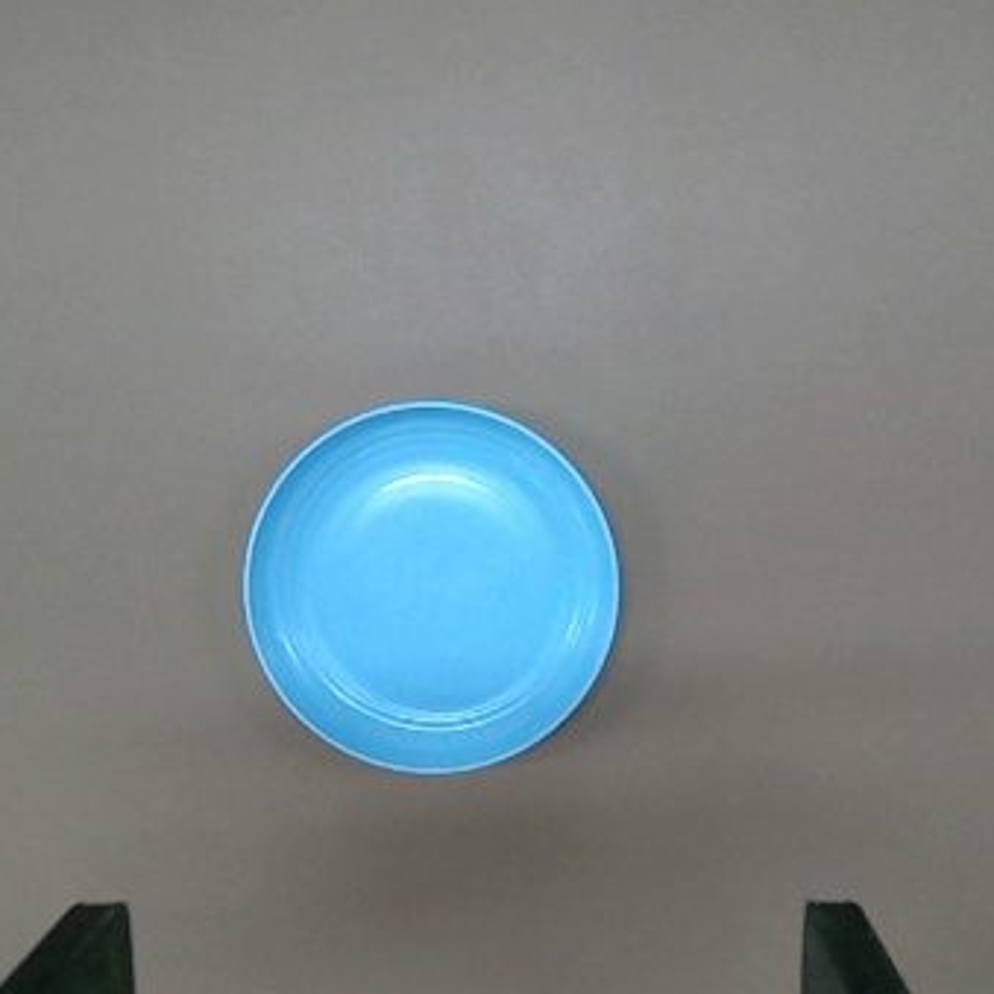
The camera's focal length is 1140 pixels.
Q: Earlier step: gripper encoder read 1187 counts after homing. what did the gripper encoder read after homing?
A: 1187 counts
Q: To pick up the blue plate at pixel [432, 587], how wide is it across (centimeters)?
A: 19.8 cm, roughly.
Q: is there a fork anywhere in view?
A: No, there's no fork in view.
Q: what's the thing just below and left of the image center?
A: It's a round blue plate or shallow dish.
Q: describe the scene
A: A round, glossy blue dish sits empty on a plain grey-brown surface. Two dark gripper fingertips show at the bottom left and bottom right corners. Nothing else is on the surface.
